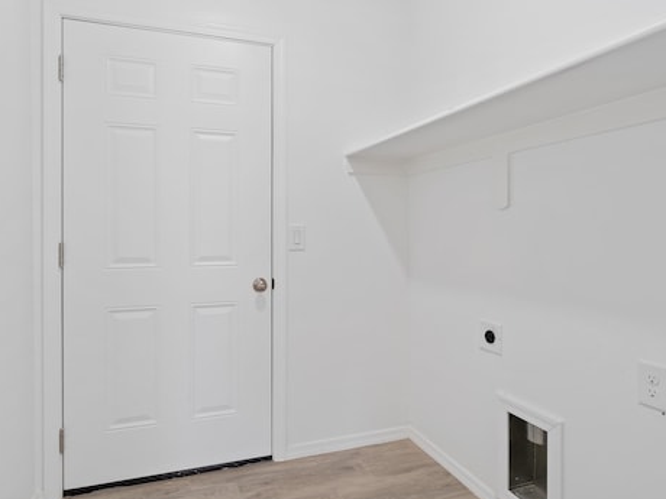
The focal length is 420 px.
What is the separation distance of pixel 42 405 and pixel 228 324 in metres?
0.81

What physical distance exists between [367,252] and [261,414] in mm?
966

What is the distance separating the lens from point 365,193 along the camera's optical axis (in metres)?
2.26

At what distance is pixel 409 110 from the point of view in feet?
7.62

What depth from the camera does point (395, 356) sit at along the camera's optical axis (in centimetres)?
237

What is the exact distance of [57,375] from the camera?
1738mm

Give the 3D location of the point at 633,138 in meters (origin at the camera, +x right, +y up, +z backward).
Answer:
(0.87, 0.33, -1.28)

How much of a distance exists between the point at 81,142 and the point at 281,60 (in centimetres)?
100

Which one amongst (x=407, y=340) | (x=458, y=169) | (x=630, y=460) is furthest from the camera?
(x=407, y=340)

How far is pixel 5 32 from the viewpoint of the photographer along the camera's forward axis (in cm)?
136

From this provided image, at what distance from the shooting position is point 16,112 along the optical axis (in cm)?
148

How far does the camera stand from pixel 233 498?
5.95 ft

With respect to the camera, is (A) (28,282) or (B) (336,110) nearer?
(A) (28,282)

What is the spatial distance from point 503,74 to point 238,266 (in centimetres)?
143

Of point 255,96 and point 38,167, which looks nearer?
point 38,167

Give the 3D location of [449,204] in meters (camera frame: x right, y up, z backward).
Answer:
(0.55, 0.22, -2.05)

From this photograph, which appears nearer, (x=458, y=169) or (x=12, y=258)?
(x=12, y=258)

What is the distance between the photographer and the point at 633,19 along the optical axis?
1273 millimetres

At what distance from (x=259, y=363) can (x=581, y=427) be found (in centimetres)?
132

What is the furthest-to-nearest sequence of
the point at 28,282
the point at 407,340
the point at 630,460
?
1. the point at 407,340
2. the point at 28,282
3. the point at 630,460

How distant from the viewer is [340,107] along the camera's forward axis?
2.18 metres

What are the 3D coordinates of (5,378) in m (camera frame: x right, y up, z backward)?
(-1.12, -0.44, -1.40)

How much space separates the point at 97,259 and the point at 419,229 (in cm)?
156
